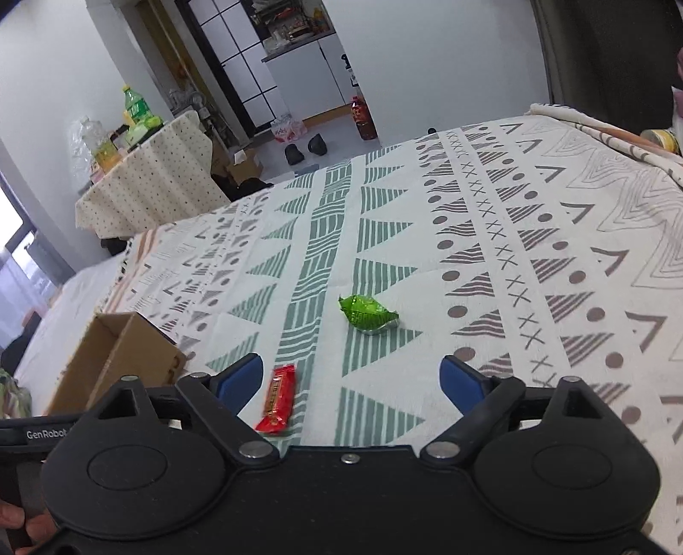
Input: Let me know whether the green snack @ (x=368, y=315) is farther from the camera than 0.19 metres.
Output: yes
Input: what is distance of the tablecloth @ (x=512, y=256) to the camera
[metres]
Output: Its depth is about 0.296 metres.
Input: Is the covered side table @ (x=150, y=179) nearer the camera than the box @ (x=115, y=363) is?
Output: no
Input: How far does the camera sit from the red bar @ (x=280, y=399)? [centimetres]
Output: Estimated at 26.5 centimetres.
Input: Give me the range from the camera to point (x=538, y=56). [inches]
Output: 40.6 inches from the camera.
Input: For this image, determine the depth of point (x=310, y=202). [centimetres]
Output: About 55.4 centimetres from the camera.
